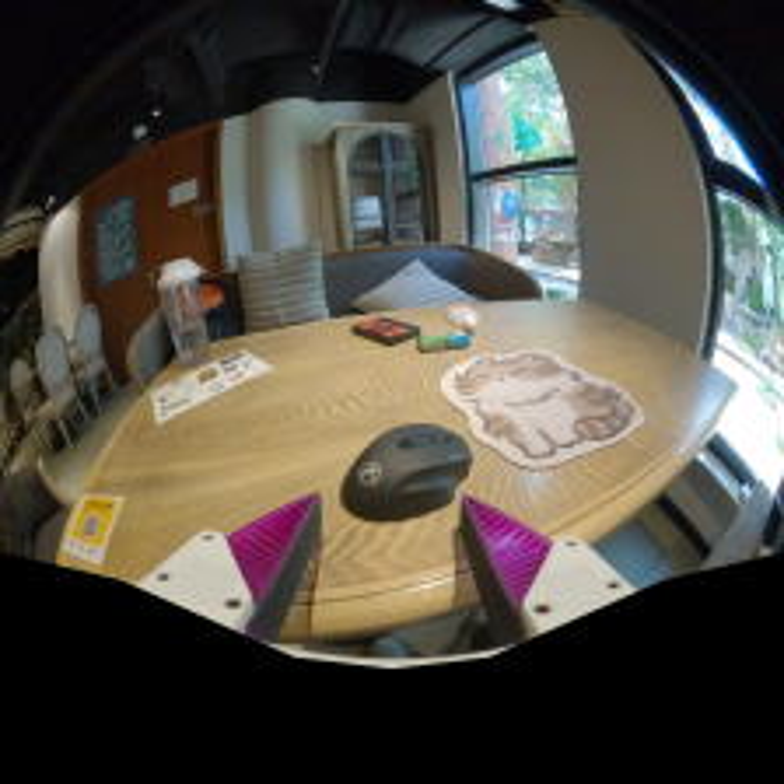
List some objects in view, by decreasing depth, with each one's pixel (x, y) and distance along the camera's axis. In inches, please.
1. wooden glass cabinet: [383, 173], 78.3 in
2. brown leather sofa: [348, 274], 58.1 in
3. striped pillow: [411, 288], 55.2 in
4. striped pillow: [278, 288], 52.3 in
5. black red box: [383, 330], 22.1 in
6. green small packet: [453, 341], 19.6 in
7. white printed paper: [229, 372], 19.3 in
8. clear plastic cup: [180, 281], 17.6 in
9. cat-shaped mouse pad: [533, 407], 13.2 in
10. black computer mouse: [411, 470], 8.8 in

